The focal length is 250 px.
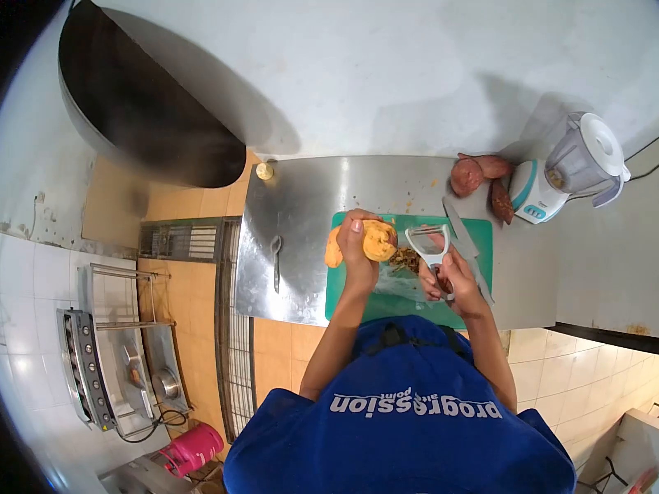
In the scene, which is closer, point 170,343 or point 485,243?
point 485,243

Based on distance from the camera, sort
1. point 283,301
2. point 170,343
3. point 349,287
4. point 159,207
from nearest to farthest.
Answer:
point 349,287
point 283,301
point 170,343
point 159,207

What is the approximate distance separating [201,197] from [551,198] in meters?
2.20

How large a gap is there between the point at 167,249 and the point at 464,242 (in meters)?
2.50

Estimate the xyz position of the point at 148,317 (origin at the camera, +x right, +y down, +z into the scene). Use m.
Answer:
(-1.863, 0.691, 1.996)

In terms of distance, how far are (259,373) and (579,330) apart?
1803 mm

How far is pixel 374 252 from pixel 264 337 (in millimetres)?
1433

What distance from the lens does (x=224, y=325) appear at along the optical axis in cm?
168.9

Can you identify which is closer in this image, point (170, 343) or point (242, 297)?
point (242, 297)

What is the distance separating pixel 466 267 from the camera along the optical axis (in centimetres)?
34.7

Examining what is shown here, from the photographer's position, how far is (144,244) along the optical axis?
2.18 m

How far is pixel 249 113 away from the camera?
54.5 cm

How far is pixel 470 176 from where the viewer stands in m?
0.56

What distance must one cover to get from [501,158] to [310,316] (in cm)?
72.1

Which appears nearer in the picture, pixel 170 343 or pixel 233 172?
pixel 233 172

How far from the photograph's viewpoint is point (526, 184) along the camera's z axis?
48.9cm

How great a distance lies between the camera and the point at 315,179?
774mm

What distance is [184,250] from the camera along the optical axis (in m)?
1.97

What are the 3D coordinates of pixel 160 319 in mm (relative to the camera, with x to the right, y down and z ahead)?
(-1540, 630, 1824)

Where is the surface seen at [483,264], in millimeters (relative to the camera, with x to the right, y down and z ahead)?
(399, 47, 573)

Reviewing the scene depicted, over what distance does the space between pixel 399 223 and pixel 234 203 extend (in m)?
1.49

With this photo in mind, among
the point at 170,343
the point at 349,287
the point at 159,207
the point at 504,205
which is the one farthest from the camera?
the point at 159,207

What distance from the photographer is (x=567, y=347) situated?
104.1 cm
